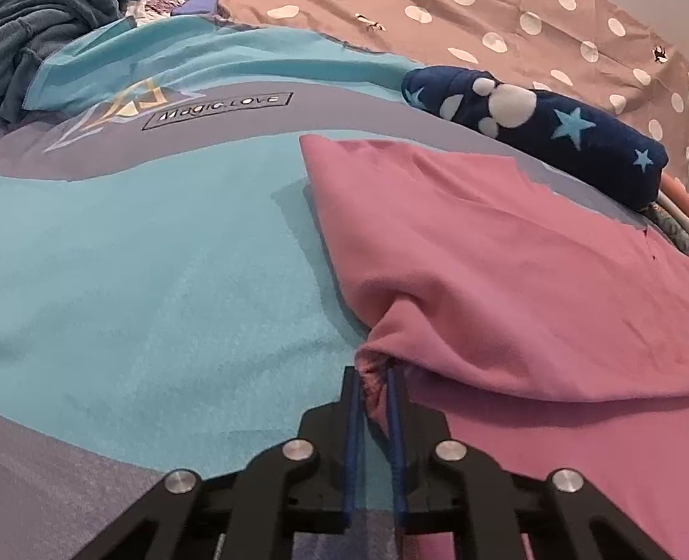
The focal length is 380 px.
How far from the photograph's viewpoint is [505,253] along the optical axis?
0.185 m

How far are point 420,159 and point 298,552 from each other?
224 mm

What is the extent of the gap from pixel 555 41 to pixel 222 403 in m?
1.128

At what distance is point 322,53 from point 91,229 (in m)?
0.426

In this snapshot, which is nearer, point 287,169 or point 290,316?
point 290,316

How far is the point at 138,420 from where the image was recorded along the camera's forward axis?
0.119m

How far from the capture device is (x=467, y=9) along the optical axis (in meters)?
0.750

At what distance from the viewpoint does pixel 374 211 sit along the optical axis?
17.8 cm

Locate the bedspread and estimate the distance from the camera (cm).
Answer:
(92, 259), 20.3 cm

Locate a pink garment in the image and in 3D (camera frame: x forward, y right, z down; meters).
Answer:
(525,272), at (0.178, 0.092, -0.004)

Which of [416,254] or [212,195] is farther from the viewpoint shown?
[212,195]

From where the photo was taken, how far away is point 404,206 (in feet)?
0.623

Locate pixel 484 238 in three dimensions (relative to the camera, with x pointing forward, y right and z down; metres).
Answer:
(0.189, 0.074, -0.022)

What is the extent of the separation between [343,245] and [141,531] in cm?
13.4

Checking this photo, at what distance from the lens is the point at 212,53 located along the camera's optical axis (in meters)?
0.467

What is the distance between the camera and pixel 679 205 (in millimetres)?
361

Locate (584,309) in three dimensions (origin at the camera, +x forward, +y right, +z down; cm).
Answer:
(17.4, 12.8, 1.6)

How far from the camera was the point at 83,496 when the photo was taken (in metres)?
0.098

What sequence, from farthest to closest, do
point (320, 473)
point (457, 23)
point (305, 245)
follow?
point (457, 23) > point (305, 245) > point (320, 473)
